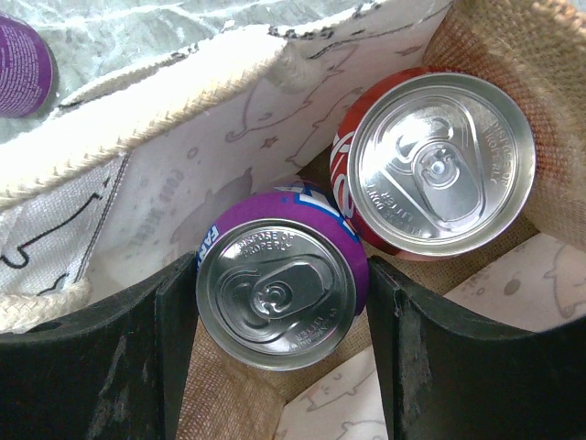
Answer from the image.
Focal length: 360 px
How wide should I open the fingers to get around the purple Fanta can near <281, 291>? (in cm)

5.8

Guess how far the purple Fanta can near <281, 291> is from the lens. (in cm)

11.4

